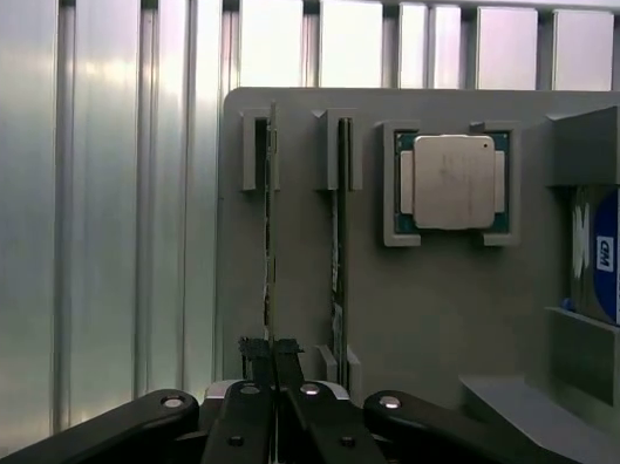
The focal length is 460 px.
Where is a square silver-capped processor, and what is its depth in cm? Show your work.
Location: (454, 164)
Edges: (454, 135), (454, 229)
Size in pixels = 229 − 135 = 94 px
Physical size ≈ 4.3 cm
Distance = focal length × physical size ÷ size in pixels = 460 × 4.3 ÷ 94 = 21.0 cm
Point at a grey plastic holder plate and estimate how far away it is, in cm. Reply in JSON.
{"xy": [448, 307], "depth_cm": 22.4}
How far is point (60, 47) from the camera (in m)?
0.23
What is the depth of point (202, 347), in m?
0.23
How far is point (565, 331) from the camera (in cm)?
21.7
